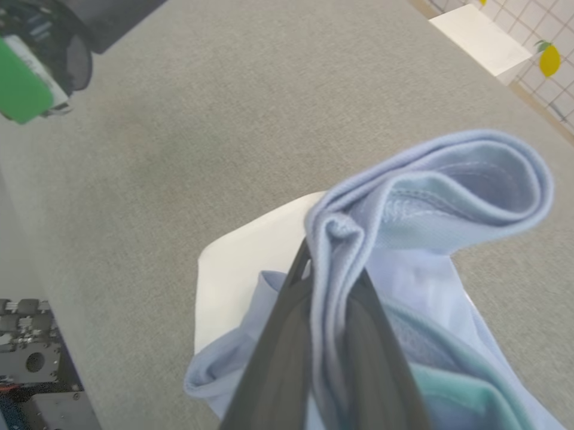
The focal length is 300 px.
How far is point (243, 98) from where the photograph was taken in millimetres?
286

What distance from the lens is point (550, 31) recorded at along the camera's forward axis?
57.3cm

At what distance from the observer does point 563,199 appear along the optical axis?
247 millimetres

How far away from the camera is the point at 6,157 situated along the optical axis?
0.294m

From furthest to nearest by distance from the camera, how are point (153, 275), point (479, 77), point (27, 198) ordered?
point (479, 77) → point (27, 198) → point (153, 275)

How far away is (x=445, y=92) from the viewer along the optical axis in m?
0.293

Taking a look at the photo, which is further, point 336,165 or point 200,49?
point 200,49

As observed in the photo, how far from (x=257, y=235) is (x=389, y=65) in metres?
0.232

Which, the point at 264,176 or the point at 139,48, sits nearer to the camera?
the point at 264,176

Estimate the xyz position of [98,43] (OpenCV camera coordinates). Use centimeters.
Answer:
(-9.0, -8.2, 14.6)

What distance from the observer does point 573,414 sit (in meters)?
0.180

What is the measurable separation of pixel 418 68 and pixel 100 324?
376 millimetres

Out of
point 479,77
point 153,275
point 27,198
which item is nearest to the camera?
point 153,275

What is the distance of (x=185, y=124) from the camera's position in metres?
0.279

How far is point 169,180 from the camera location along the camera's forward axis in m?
0.260

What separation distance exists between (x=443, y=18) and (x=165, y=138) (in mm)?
755

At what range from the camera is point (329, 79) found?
11.58 inches

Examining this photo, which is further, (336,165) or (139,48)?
(139,48)

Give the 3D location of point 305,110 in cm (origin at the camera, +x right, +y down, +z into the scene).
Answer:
(1.8, -9.9, 27.8)

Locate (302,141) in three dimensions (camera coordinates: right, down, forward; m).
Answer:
(0.015, -0.066, 0.265)

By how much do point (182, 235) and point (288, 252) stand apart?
8.6cm

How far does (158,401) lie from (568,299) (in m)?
0.315

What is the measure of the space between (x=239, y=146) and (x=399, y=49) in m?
0.216
